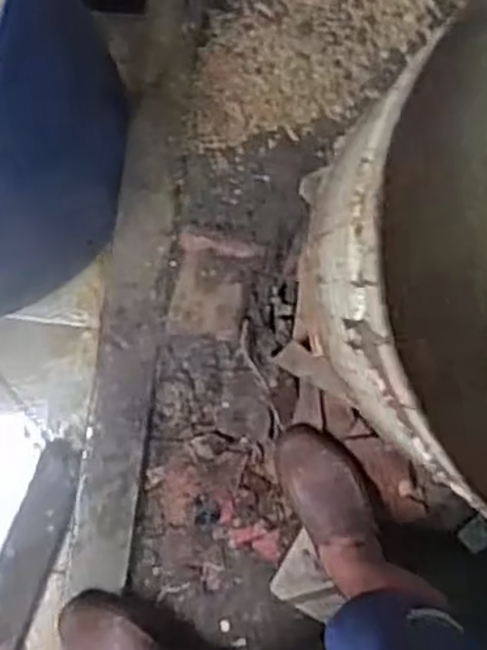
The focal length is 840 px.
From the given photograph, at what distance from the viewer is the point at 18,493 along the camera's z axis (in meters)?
1.402

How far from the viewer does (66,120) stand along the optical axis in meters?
1.021

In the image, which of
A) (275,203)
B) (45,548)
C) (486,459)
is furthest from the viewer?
(45,548)

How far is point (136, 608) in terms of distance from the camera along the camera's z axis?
1.279 metres

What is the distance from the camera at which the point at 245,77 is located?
1223 mm

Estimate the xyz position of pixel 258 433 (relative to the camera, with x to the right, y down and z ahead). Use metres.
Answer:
(0.022, 0.161, 1.278)

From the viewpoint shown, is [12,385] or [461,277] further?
[12,385]

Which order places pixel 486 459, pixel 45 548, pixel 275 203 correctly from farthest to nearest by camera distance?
pixel 45 548
pixel 275 203
pixel 486 459

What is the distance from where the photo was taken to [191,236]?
123.7 centimetres

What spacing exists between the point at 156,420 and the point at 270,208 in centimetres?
35.7

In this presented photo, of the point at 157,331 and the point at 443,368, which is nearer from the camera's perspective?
the point at 443,368

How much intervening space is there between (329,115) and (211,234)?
25.0 centimetres

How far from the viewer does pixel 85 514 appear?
1.271m

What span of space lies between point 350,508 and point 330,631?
0.334 meters

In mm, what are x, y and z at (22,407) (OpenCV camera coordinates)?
(-369, 136, 1413)

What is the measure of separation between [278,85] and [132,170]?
0.254 meters

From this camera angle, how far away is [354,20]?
48.46 inches

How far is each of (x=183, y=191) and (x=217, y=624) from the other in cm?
65.4

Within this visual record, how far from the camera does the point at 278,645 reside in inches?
51.63

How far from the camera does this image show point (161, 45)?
1240 mm

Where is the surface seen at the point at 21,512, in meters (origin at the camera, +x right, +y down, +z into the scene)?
(-0.365, 0.305, 1.406)

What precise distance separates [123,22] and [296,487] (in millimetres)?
739
